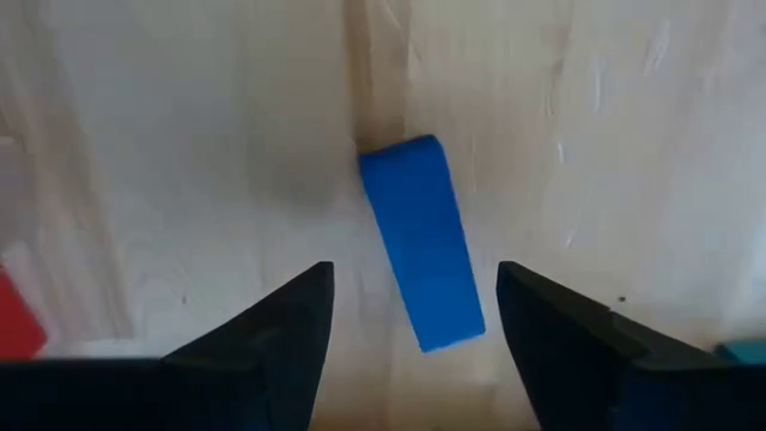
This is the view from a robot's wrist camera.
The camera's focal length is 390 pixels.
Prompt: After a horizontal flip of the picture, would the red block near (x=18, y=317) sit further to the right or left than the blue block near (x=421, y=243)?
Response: Right

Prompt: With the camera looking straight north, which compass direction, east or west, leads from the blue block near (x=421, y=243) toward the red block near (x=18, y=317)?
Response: West

